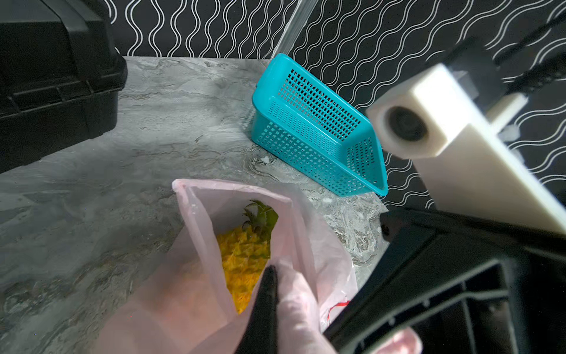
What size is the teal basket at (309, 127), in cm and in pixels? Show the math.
Actual span ~ 35.1 cm
Edges: (256, 88), (387, 186)
Apparent span = sqrt((387 - 256)**2 + (186 - 88)**2) = 164 px
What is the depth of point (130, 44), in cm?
39.2
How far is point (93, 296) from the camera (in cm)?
21.3
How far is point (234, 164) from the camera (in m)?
0.39
